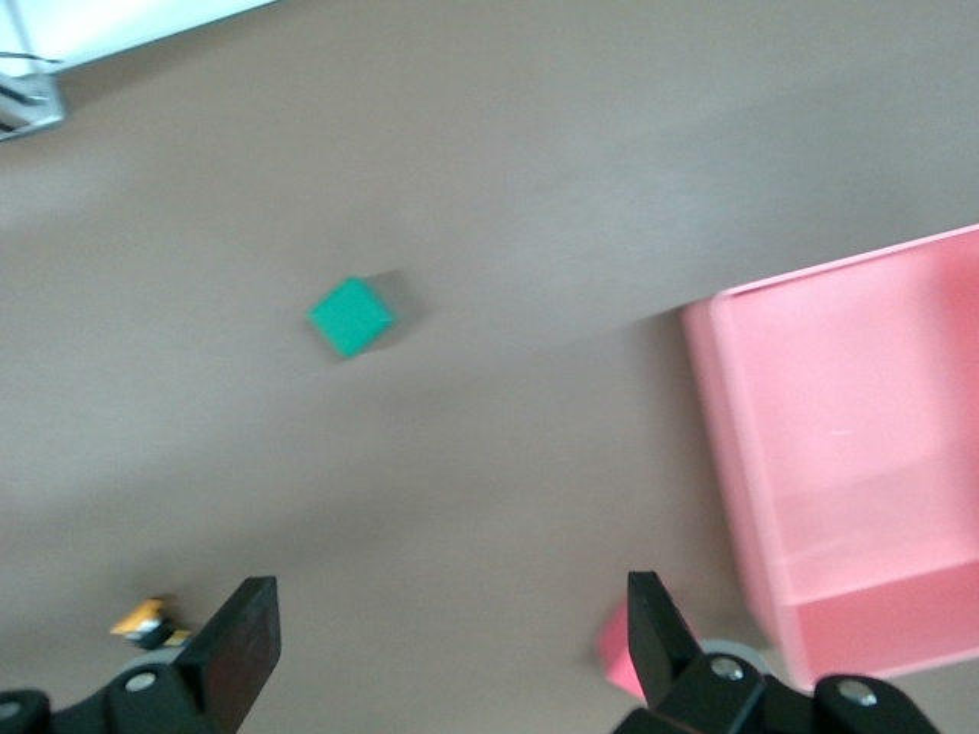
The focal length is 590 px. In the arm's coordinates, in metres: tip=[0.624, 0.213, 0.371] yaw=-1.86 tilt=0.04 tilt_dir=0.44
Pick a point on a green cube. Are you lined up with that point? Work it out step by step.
Green cube: at (352, 317)
Where the gripper would land: (488, 400)
Offset right in the image ≈ -0.108 m
Offset up in the image ≈ 0.075 m
Image right, in the arm's axes = (cos(yaw), sin(yaw)) = (cos(-1.86), sin(-1.86)) = (-0.285, -0.958)
Image up, in the arm's axes = (-sin(yaw), cos(yaw)) = (0.958, -0.285)
Move = offset right × image right + offset up × image up = -0.108 × (-0.285, -0.958) + 0.075 × (0.958, -0.285) = (0.103, 0.082) m
Goal = tip + move = (0.624, 0.213) + (0.103, 0.082) = (0.727, 0.295) m
Distance to move = √(0.103² + 0.082²) = 0.132 m
Lined up (within 0.02 m)? 0.132 ≥ 0.02, so no
